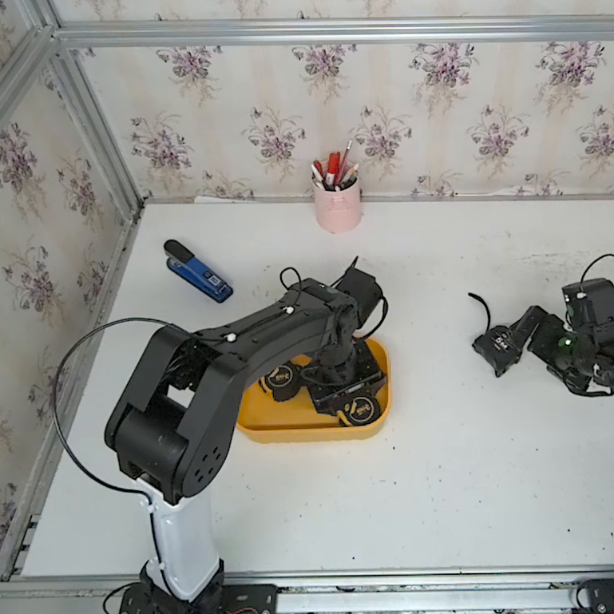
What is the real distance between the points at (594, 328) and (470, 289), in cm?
38.3
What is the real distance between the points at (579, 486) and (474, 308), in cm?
34.4
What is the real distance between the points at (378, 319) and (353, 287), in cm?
6.4
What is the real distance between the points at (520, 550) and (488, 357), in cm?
29.2
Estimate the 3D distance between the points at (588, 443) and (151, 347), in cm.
67.4
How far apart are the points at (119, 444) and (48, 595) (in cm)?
45.0
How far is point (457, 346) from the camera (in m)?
1.008
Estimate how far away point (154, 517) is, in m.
0.549
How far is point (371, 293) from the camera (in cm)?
81.0
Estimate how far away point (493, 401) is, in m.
0.961
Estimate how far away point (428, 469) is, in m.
0.874
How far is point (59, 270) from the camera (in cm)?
99.2
